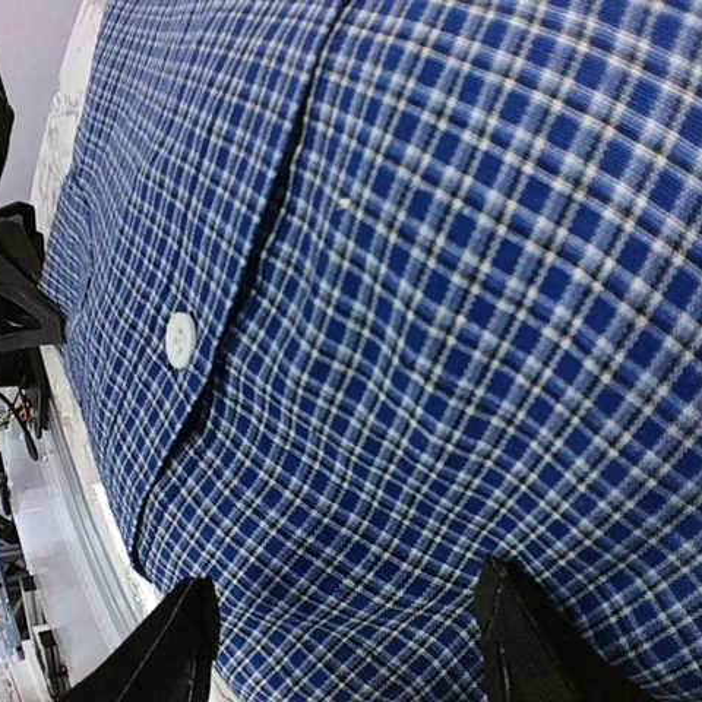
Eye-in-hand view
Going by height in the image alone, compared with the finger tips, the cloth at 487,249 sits higher.
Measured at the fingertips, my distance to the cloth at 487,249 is 73 millimeters.
